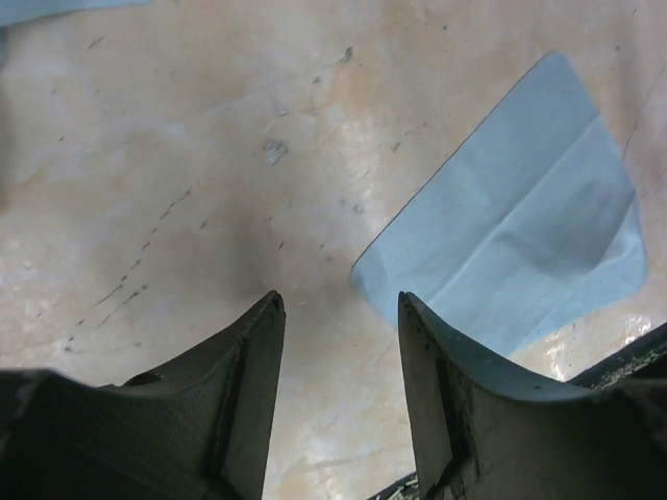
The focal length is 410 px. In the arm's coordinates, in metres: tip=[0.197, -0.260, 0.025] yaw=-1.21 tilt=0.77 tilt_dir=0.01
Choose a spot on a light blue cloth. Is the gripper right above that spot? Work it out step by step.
Light blue cloth: at (519, 240)
Spot straight below the gripper: (330, 293)
Error right in the picture ≈ 0.091 m
Error up in the picture ≈ 0.017 m
Picture right, in the arm's axes = (cos(yaw), sin(yaw)) = (cos(-1.21), sin(-1.21)) = (0.353, -0.936)
Picture up, in the arm's axes = (-sin(yaw), cos(yaw)) = (0.936, 0.353)
Move = error right × picture right + error up × picture up = 0.091 × (0.353, -0.936) + 0.017 × (0.936, 0.353) = (0.048, -0.079) m
New position = tip + move = (0.197, -0.260) + (0.048, -0.079) = (0.245, -0.339) m
Length of the move = √(0.048² + (-0.079)²) = 0.092 m
Lined up (within 0.02 m)? 0.092 ≥ 0.02, so no
